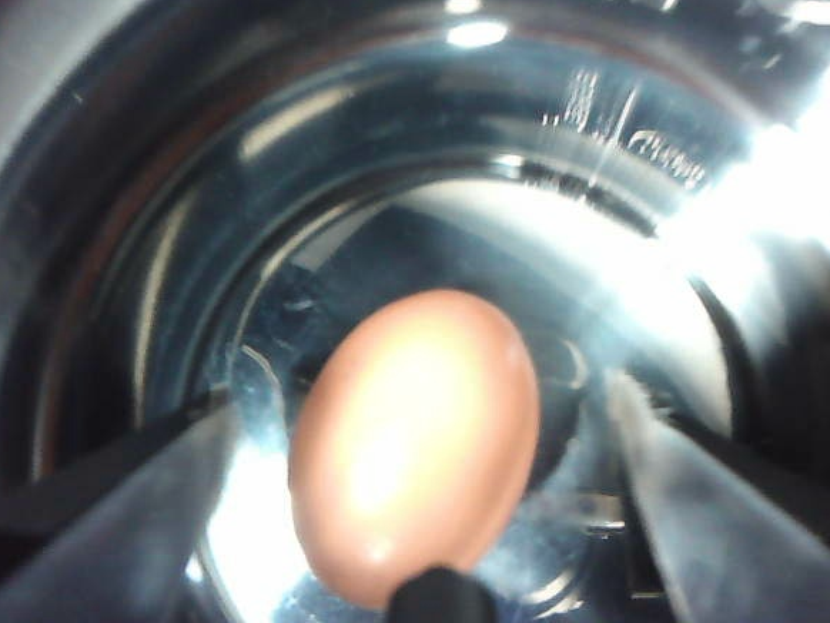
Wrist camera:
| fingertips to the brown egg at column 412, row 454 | 3.3 centimetres. |
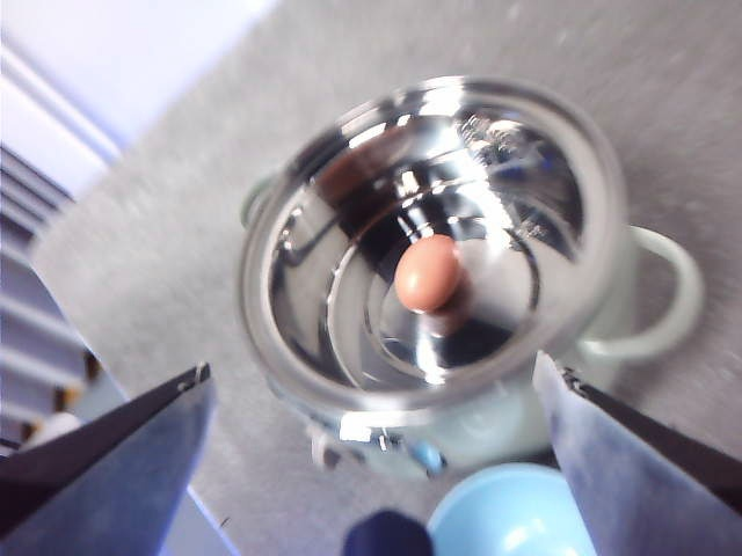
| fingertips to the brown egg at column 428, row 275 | 21.4 centimetres. |
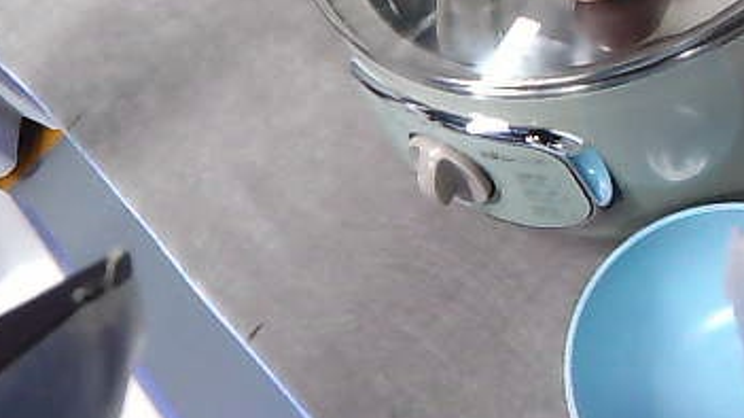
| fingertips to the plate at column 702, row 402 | 26.8 centimetres. |
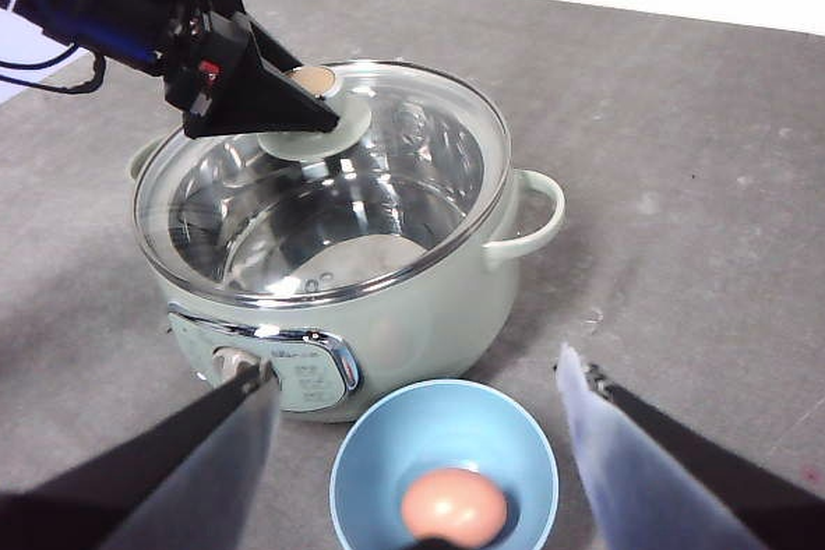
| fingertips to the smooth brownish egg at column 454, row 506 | 23.6 centimetres. |
